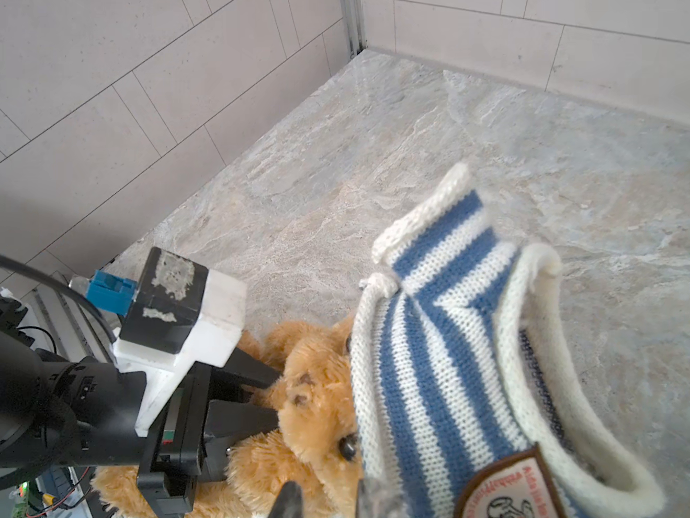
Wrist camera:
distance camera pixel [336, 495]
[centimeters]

The camera is 16.3 centimeters from pixel [336, 495].

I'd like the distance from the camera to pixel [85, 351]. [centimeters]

Approximately 46.5 centimeters.

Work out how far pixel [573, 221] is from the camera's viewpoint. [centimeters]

Looks like 45.0 centimeters.

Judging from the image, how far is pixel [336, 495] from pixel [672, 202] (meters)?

It's about 0.498 meters.

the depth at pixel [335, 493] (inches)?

Its depth is about 6.4 inches.

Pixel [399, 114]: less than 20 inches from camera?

nope

